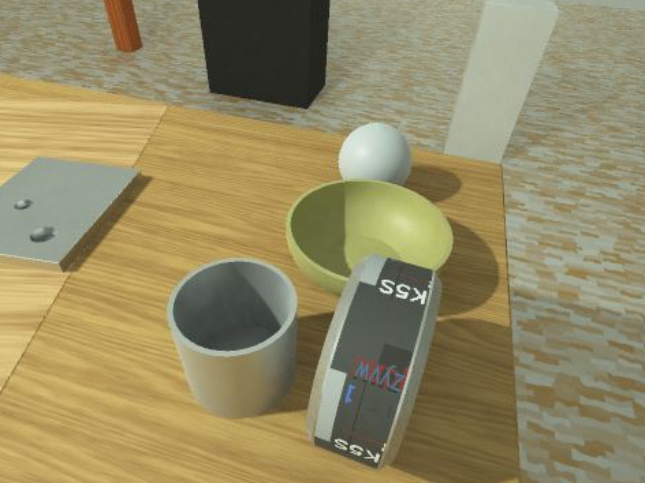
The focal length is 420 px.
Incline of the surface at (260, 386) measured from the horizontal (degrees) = 90
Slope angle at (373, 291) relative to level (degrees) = 3
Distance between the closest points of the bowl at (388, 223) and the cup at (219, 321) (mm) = 28
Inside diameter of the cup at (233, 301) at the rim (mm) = 51
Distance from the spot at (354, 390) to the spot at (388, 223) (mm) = 178
